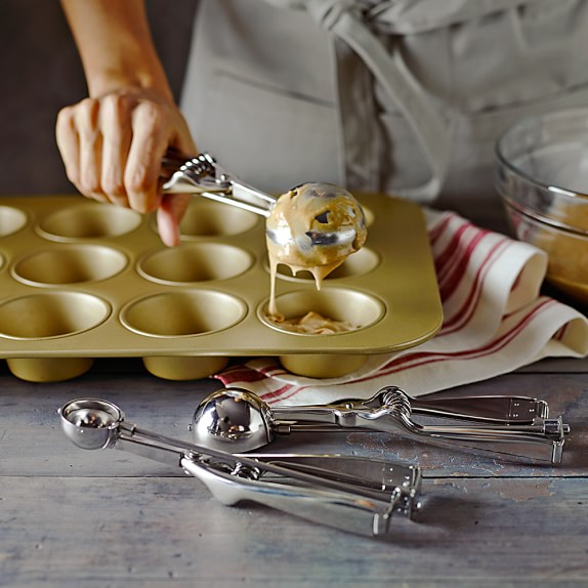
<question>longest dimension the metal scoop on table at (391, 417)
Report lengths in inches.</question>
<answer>At its longest, the metal scoop on table at (391, 417) measures roughly 7.9 inches.</answer>
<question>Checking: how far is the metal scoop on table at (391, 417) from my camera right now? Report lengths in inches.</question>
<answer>Seen from the camera, the metal scoop on table at (391, 417) lies at a depth of 30.1 inches.</answer>
